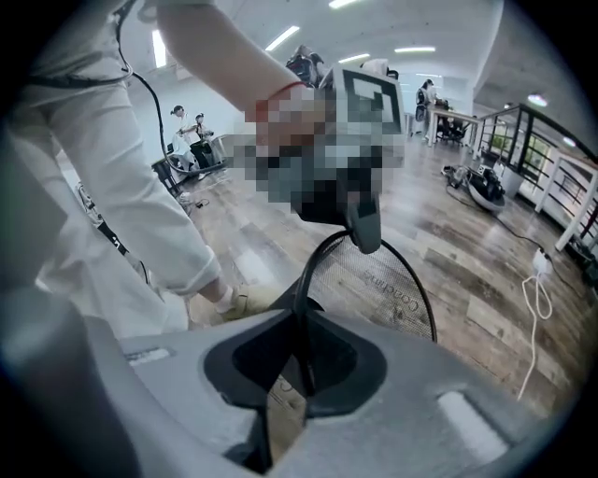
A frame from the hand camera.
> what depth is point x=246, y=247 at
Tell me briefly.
The depth of point x=246, y=247 is 69.2 centimetres.
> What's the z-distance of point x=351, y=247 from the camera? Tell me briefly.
The distance from the camera to point x=351, y=247 is 55.6 centimetres.
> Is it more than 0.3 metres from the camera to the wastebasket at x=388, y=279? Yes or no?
Yes.
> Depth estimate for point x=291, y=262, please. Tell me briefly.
Point x=291, y=262 is at a depth of 57.0 centimetres.
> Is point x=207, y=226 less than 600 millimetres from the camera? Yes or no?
No.
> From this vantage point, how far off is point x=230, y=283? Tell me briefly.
From the lens, point x=230, y=283 is about 55.0 centimetres away.
